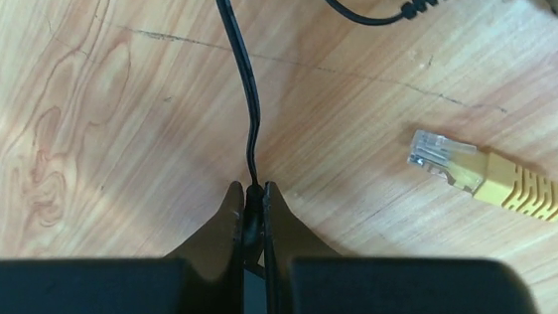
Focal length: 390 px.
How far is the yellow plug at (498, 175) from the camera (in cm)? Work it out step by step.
True size: about 1.4 cm
Endpoints: (489, 202), (505, 158)
Size in pixels = sqrt((505 - 489)^2 + (202 - 158)^2) = 47 px
Depth = focal length * true size / size in pixels = 390 * 1.4 / 47 = 11.6 cm
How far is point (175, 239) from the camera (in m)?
0.18
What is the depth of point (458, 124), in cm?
11.9
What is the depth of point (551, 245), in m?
0.13
